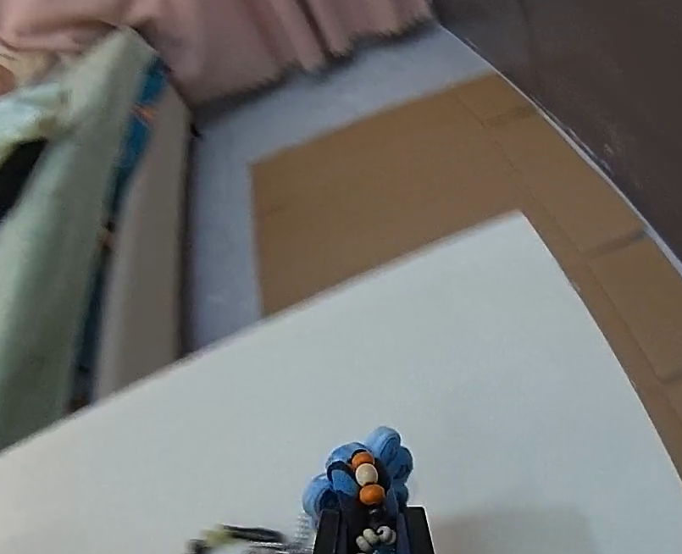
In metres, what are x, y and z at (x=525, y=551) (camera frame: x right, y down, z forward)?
(0.065, 0.093, 0.155)

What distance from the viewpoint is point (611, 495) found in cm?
15.5

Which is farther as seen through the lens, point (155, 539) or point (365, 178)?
point (365, 178)

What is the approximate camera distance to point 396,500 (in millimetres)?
117

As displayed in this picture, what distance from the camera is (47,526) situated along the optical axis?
25.0 cm

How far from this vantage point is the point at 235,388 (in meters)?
0.259

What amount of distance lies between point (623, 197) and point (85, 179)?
2.921 ft

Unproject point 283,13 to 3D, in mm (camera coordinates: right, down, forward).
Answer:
(-167, -766, 1357)

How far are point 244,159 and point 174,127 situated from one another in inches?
8.36

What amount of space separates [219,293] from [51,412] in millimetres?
583

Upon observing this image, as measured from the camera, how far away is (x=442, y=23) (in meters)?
1.494

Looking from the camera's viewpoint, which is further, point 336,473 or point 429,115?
point 429,115

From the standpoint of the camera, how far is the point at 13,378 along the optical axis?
0.438 metres

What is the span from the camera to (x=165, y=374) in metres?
0.288

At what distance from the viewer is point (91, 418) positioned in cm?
29.0

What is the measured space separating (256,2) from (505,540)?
60.18 inches

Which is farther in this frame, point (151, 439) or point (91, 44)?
point (91, 44)
